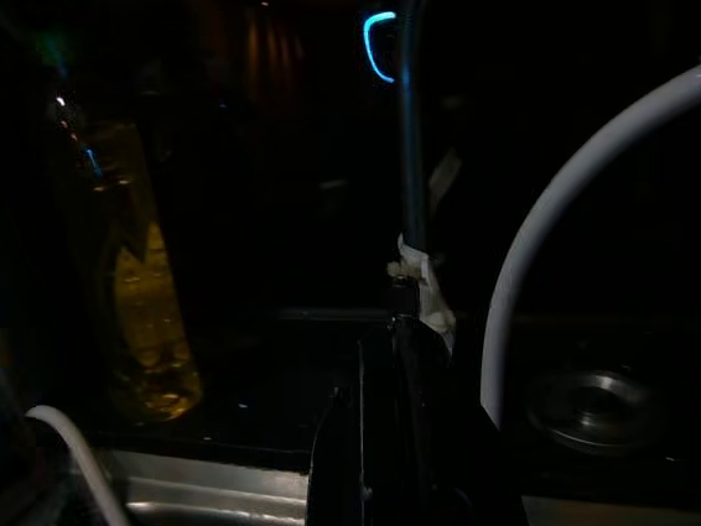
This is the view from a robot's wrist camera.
The depth of the dark pipe located at x=413, y=120 is 25.2 centimeters.
The additional distance from the camera to the point at x=509, y=307, beyond the point at x=415, y=436, is 14.5 centimeters.
Of the point at x=611, y=444 and the yellow bottle located at x=143, y=305, the one nearer the lens is the point at x=611, y=444.
Measured from the camera, the point at x=76, y=441 is 33.8 centimeters away.
The real-world distance between the yellow bottle located at x=143, y=305 and the dark pipe located at x=413, y=120 is approximately 21.9 centimeters.
From the point at x=76, y=441 to the point at x=415, y=436 it is 34.3 centimeters.
From where the picture was taken, the point at x=146, y=400 is about 36.1 centimeters away.
Measured in 3D, the distance from the point at x=264, y=472 to the point at x=611, y=444 is 20.2 centimeters.
